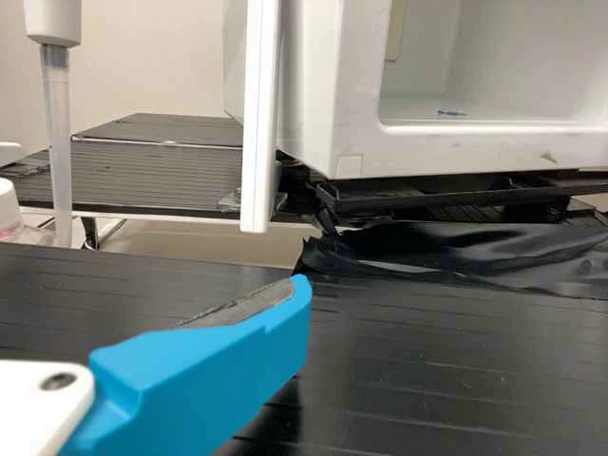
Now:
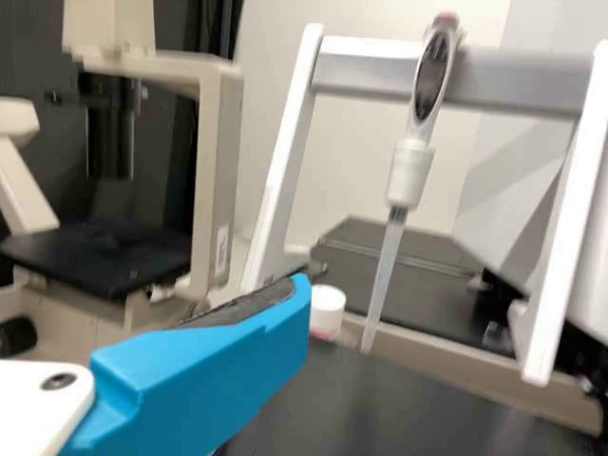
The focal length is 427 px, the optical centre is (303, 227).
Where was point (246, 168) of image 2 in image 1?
[8, 74]
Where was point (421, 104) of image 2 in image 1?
out of view
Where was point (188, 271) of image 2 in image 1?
out of view
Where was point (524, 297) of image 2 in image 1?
[293, 163]
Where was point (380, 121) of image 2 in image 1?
out of view
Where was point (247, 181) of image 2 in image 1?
[13, 91]
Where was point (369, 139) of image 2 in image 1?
[151, 18]
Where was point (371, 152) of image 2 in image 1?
[158, 35]
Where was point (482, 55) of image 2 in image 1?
out of view
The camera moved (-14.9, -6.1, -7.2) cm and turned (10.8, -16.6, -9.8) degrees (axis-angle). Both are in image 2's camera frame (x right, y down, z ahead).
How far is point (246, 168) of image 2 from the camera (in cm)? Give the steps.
Match in image 1: (8, 74)
Lens distortion: small
Corrected for the turn = (8, 74) rotated by (-10.8, 16.6, 9.8) degrees = (191, 144)
Disparity in x = 191 - 246 = -55 px
Pixels from centre = 191 - 303 = -112 px
Depth = (focal length * move right - pixels from centre * move ahead) / disparity = (427 * (-14.9) - (-112) * (-7.2)) / (-55) = (-6362.3 - 806.4) / (-55) = -7168.7 / (-55) = 130.3 cm
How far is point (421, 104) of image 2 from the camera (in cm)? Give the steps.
Match in image 1: out of view, so can't triangulate
Estimated depth ≈ 38.7 cm
